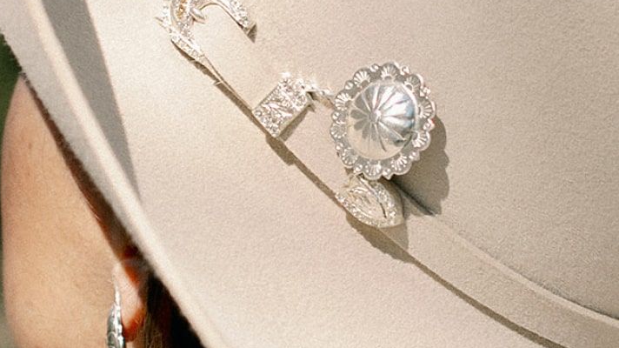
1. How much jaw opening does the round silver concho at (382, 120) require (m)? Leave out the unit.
0.025
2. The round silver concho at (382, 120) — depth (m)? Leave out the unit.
0.419
